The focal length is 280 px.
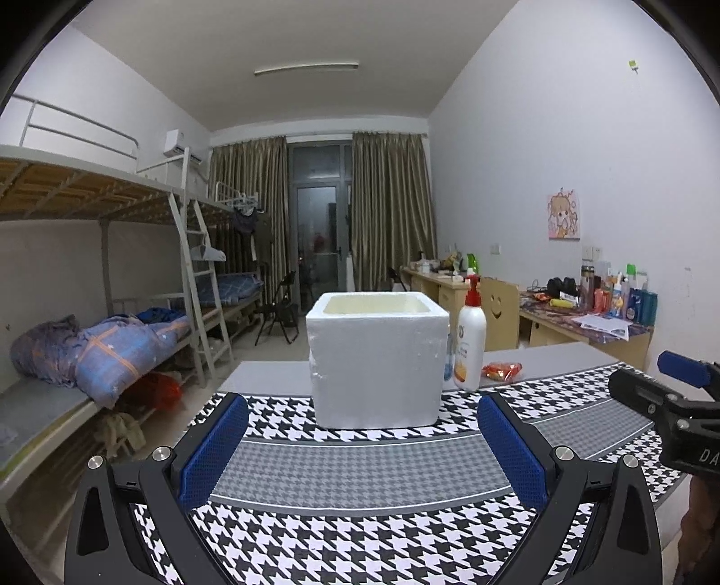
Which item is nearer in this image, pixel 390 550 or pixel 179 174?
pixel 390 550

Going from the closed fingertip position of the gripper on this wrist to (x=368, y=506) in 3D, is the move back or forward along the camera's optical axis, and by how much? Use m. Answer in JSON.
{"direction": "forward", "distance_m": 0.093}

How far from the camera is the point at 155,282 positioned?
2.39 meters

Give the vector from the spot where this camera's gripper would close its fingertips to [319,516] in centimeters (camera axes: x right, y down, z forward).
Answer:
(-4.0, 15.8, 7.9)

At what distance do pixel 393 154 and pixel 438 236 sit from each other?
1.38 metres

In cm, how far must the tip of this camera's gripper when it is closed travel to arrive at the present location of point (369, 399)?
22.6

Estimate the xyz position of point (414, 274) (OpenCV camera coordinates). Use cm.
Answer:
(56.7, -42.0, 297.5)

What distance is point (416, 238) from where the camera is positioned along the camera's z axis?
382.2cm

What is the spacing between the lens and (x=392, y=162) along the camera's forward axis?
11.689ft

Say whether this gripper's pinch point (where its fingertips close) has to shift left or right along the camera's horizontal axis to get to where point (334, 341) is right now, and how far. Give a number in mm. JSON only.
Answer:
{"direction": "left", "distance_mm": 32}

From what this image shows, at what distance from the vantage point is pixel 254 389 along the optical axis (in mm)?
461

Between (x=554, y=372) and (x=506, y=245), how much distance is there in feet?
6.17

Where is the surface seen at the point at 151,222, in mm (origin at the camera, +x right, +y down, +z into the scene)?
(-2213, -958, 2170)

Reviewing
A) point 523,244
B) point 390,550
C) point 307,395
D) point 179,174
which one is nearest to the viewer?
point 390,550

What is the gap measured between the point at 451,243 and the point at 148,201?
3.21 m

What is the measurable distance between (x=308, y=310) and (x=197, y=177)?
8.697 feet

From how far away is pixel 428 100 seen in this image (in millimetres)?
2917

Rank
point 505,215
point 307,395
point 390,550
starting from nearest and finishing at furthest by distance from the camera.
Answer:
point 390,550, point 307,395, point 505,215

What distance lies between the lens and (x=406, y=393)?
1.120 feet

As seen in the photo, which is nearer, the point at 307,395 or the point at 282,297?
the point at 307,395

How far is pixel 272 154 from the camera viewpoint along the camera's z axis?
3385 millimetres

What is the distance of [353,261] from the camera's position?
3827 millimetres

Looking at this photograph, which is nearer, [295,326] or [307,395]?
[307,395]

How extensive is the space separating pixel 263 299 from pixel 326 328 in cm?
373.0

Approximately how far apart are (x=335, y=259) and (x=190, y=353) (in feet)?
8.21

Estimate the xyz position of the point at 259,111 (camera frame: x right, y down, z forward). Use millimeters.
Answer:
(-1451, -2859, 2959)

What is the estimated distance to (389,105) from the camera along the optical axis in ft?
10.28
